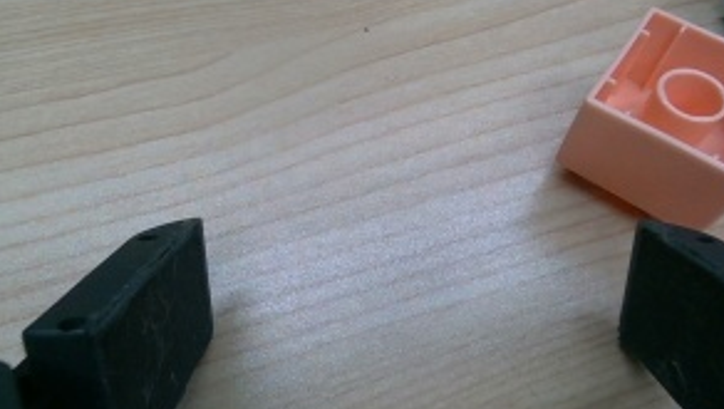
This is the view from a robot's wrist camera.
ok so pixel <122, 13> and pixel <184, 192>, which one is further away from the camera in this shot -> Between pixel <122, 13> and pixel <184, 192>, the one lying at greater depth is pixel <122, 13>.
ok so pixel <169, 30> and the pale orange hollow plastic brick at <680, 115>, which one is further away from the camera in this shot -> Between pixel <169, 30> and the pale orange hollow plastic brick at <680, 115>, the one lying at greater depth is pixel <169, 30>.
Give me the range from the camera to pixel <26, 273>. I need it in centimetres. -> The distance between the lens and pixel <26, 273> is 11 centimetres.
